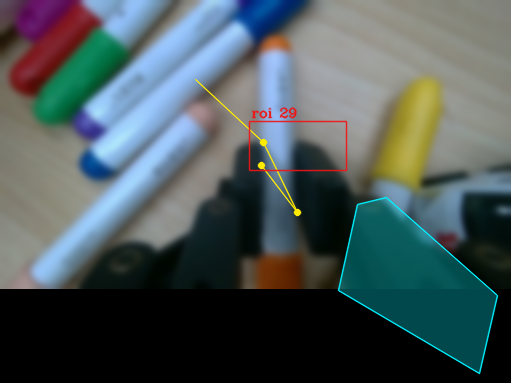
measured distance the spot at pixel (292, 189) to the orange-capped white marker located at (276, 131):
2 cm
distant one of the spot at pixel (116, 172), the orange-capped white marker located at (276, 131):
The spot at pixel (116, 172)
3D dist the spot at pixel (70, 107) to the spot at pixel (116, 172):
3 cm
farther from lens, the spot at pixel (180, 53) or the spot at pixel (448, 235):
The spot at pixel (180, 53)
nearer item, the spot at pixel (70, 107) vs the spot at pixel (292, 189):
The spot at pixel (292, 189)
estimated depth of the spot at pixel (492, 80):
12 cm
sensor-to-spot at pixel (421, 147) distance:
10 cm
